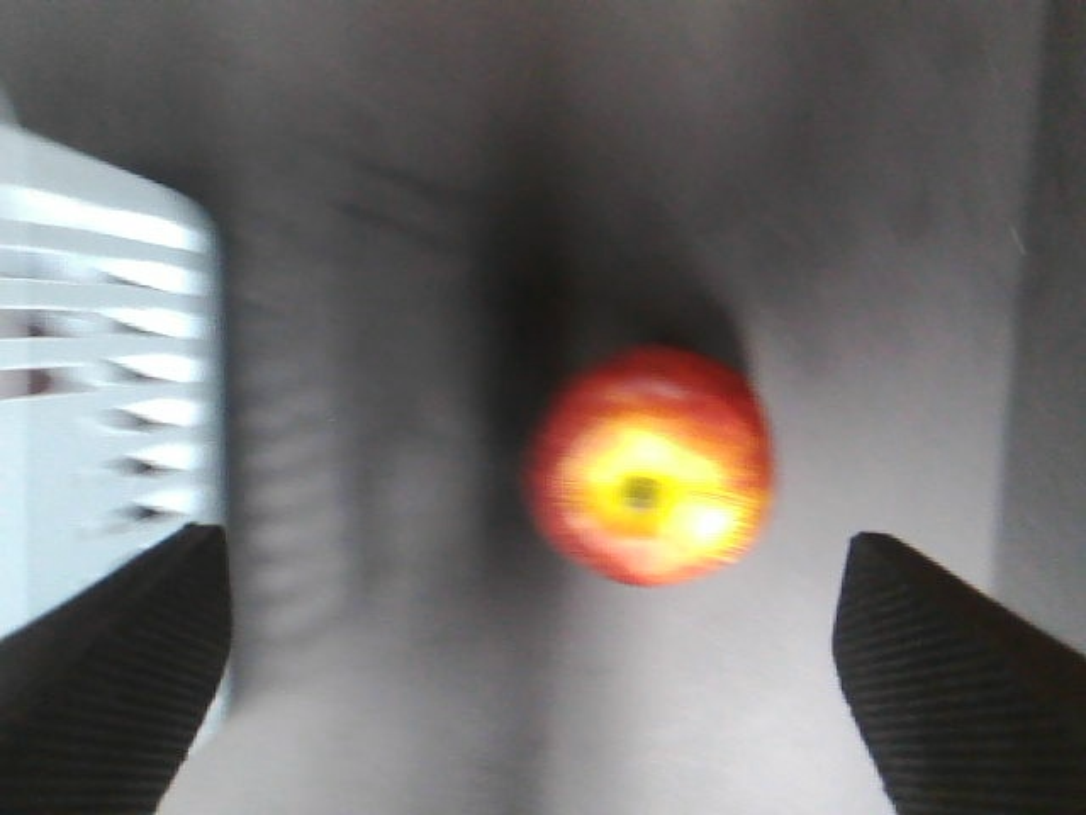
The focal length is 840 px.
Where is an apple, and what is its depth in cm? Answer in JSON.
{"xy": [650, 457], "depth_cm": 22.7}
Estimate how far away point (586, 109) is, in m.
0.308
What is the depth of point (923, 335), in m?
0.292
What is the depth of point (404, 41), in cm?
31.8
